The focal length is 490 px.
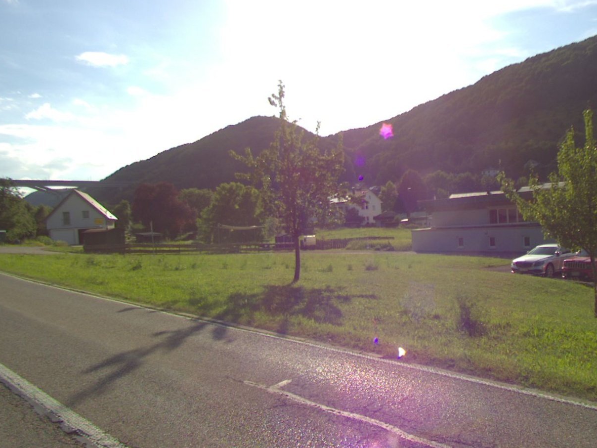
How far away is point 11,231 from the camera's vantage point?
69913 millimetres

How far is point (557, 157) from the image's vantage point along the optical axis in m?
10.8

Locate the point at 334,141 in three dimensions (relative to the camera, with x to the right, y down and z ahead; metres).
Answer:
(1.26, -2.75, 16.89)

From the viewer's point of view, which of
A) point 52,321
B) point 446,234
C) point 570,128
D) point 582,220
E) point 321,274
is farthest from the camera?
point 446,234

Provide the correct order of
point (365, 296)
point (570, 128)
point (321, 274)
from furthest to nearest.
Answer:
point (321, 274) > point (365, 296) > point (570, 128)

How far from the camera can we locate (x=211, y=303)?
37.2 ft

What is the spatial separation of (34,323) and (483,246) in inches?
1459

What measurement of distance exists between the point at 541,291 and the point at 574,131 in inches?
308

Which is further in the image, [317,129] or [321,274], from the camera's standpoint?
[321,274]

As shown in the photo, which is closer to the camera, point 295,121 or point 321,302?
point 321,302

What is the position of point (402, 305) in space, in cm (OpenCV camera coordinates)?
(237, 180, 1105)

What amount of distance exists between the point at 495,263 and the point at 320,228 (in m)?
17.0

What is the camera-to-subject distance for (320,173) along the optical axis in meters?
18.1

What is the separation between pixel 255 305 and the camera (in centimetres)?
1143

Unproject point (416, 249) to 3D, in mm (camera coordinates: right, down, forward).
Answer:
(11220, 2360, 45756)

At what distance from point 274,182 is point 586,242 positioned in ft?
37.9

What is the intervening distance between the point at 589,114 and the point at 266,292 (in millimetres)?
9149

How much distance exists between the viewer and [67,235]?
245ft

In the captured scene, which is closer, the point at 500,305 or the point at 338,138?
the point at 500,305

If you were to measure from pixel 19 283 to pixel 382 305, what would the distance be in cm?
1064

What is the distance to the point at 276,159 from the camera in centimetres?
1837

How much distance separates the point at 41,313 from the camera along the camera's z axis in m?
9.36

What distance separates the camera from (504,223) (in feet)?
147
